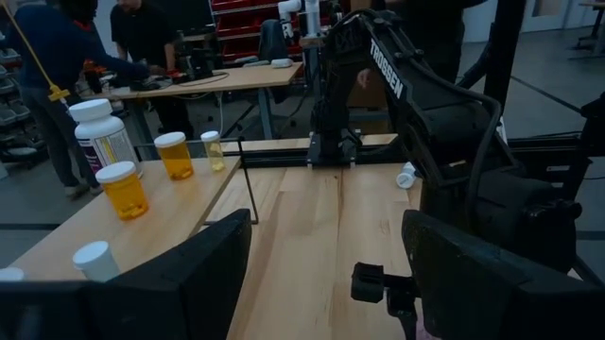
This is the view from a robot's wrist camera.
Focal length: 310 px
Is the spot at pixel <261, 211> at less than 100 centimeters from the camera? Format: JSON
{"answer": true}
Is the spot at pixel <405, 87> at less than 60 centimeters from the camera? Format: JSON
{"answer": true}
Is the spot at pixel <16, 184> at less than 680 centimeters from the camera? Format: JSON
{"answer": true}
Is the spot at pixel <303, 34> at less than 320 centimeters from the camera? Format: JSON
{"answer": true}
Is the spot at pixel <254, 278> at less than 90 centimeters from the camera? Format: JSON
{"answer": true}
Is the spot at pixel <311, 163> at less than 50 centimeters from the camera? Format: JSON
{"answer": false}
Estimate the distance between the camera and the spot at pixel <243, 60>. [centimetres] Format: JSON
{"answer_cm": 325.6}
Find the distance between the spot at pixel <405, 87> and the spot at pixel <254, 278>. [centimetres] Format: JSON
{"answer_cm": 35.9}
